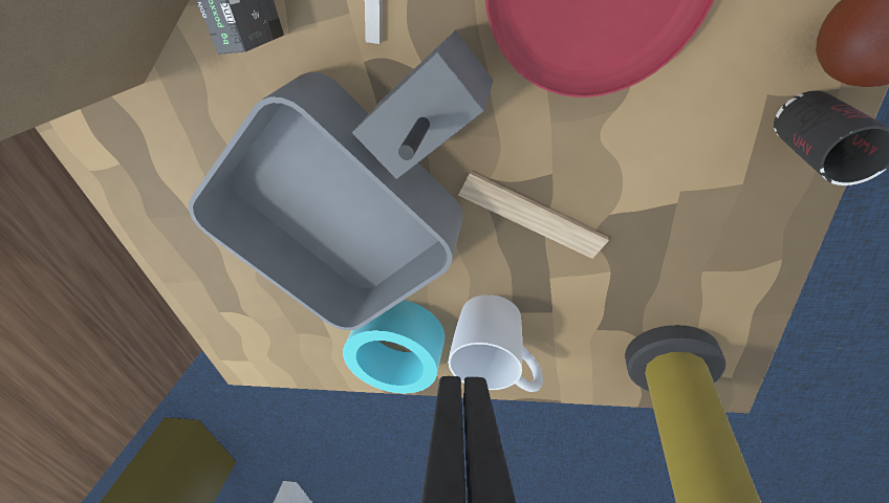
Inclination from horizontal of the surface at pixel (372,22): 0 degrees
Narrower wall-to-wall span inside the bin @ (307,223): 0.16 metres
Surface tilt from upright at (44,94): 0 degrees
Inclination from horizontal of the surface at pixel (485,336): 90 degrees
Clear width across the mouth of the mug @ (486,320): 0.07 metres
